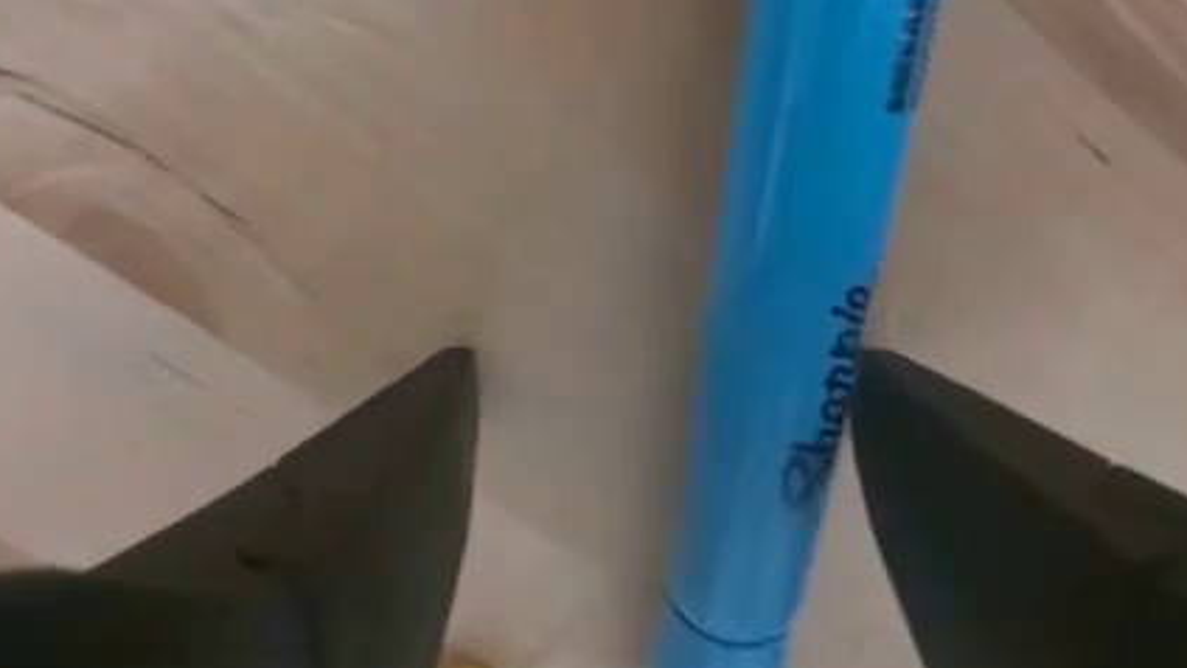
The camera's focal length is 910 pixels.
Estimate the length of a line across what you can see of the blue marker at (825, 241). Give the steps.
True size ≈ 1.6 cm
Edge pixels: (723, 224), (881, 251)
Size in the image = √((881 - 723)² + (251 - 224)²) = 160 px
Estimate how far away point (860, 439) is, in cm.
10.3
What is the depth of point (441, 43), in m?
0.10
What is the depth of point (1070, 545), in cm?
6.6
